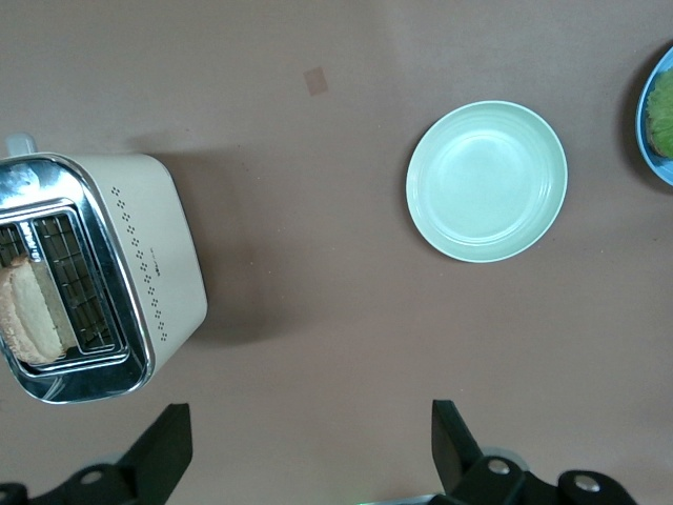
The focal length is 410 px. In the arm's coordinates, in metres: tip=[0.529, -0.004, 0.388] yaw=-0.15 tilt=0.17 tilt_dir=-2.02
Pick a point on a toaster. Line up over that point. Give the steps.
Toaster: at (101, 218)
Going straight down, the gripper lands at: (347, 228)
Offset right in the picture ~ -0.219 m
Offset up in the picture ~ 0.045 m
Picture right, in the arm's axes = (cos(yaw), sin(yaw)) = (cos(-0.15), sin(-0.15)) = (0.989, -0.149)
Picture up, in the arm's axes = (-sin(yaw), cos(yaw)) = (0.149, 0.989)
Move = offset right * picture right + offset up * picture up = -0.219 * (0.989, -0.149) + 0.045 * (0.149, 0.989) = (-0.210, 0.077) m
New position = tip + move = (0.529, -0.004) + (-0.210, 0.077) = (0.319, 0.073) m
Distance to move = sqrt((-0.210)**2 + 0.077**2) = 0.224 m
Lined up before moving (within 0.02 m)? 0.224 >= 0.02, so no
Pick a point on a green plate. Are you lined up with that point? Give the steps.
Green plate: at (487, 178)
Going straight down, the gripper lands at: (347, 228)
Offset right in the picture ~ 0.180 m
Offset up in the picture ~ 0.065 m
Picture right, in the arm's axes = (cos(yaw), sin(yaw)) = (cos(-0.15), sin(-0.15)) = (0.989, -0.149)
Picture up, in the arm's axes = (-sin(yaw), cos(yaw)) = (0.149, 0.989)
Move = offset right * picture right + offset up * picture up = 0.180 * (0.989, -0.149) + 0.065 * (0.149, 0.989) = (0.188, 0.037) m
New position = tip + move = (0.529, -0.004) + (0.188, 0.037) = (0.717, 0.033) m
Distance to move = sqrt(0.188**2 + 0.037**2) = 0.192 m
Lined up (within 0.02 m)? 0.192 >= 0.02, so no
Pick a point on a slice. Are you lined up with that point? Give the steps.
Slice: at (36, 326)
Going straight down, the gripper lands at: (347, 228)
Offset right in the picture ~ -0.281 m
Offset up in the picture ~ -0.052 m
Picture right, in the arm's axes = (cos(yaw), sin(yaw)) = (cos(-0.15), sin(-0.15)) = (0.989, -0.149)
Picture up, in the arm's axes = (-sin(yaw), cos(yaw)) = (0.149, 0.989)
Move = offset right * picture right + offset up * picture up = -0.281 * (0.989, -0.149) + (-0.052) * (0.149, 0.989) = (-0.286, -0.010) m
New position = tip + move = (0.529, -0.004) + (-0.286, -0.010) = (0.243, -0.014) m
Distance to move = sqrt((-0.286)**2 + (-0.010)**2) = 0.286 m
Lined up (within 0.02 m)? 0.286 >= 0.02, so no
